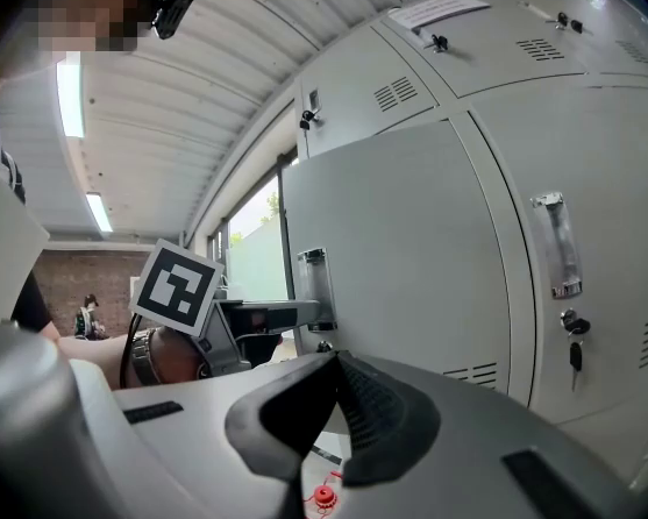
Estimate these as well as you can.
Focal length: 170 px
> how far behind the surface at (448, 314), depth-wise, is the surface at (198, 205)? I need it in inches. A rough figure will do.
94
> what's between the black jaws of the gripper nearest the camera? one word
Nothing
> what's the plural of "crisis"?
The plural of "crisis" is "crises".
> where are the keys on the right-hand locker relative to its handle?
The keys hang from the lock just below the handle.
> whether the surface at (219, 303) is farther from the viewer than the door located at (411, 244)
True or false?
False.
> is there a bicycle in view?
No, no bicycle visible.
